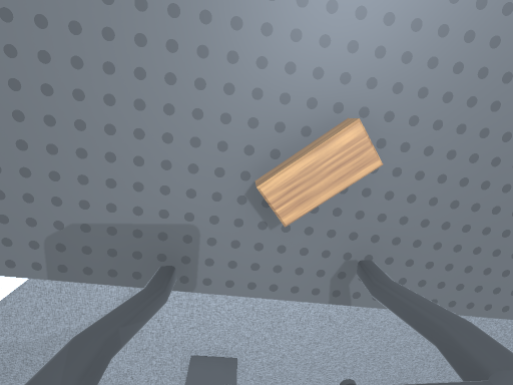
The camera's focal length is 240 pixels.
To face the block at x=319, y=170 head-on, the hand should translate 0.024 metres right and 0.060 metres up.
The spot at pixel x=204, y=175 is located 0.065 metres from the end effector's fingertips.
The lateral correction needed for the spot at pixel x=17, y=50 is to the left.
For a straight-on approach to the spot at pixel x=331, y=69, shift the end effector 0.030 metres right and 0.107 metres up.
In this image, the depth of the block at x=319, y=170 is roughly 0.118 metres.
